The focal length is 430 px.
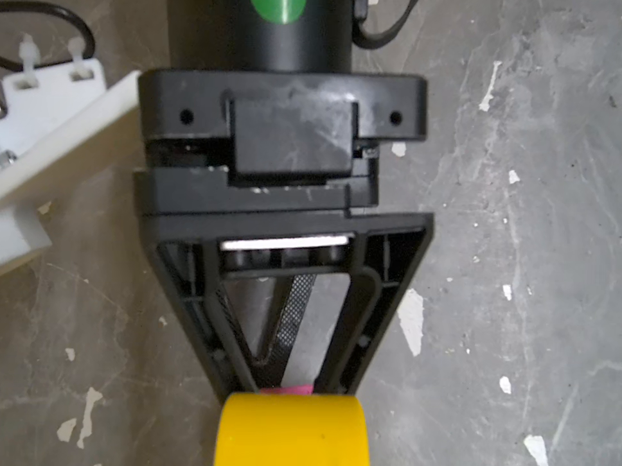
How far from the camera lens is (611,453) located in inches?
7.09

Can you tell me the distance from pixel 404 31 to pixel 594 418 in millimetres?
186

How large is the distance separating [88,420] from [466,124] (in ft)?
0.707

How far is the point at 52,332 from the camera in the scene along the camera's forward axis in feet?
0.616

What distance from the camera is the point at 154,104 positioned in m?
0.094

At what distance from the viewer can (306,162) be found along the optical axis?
0.103 meters

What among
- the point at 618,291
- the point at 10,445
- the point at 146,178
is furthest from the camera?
the point at 618,291

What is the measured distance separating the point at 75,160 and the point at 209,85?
5.4 centimetres

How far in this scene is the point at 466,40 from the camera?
22.6 cm

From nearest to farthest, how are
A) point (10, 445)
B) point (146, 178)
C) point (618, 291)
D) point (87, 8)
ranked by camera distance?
point (146, 178) < point (10, 445) < point (618, 291) < point (87, 8)

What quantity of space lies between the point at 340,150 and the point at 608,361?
0.160 metres

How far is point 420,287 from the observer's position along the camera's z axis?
0.641 ft

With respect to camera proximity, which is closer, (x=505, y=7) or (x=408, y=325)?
(x=408, y=325)

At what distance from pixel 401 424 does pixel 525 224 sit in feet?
0.330

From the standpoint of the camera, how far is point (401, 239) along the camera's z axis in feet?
0.372

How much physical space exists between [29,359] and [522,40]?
275mm

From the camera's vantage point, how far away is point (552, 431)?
0.181 meters

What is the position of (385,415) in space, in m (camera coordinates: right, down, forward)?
(0.031, 0.073, 0.181)

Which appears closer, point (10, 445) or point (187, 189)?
point (187, 189)

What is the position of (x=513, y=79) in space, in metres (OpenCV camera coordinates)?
(0.096, -0.068, 0.221)

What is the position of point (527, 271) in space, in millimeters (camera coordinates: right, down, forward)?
(95, 17, 198)

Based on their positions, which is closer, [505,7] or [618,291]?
[618,291]

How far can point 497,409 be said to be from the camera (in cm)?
18.3
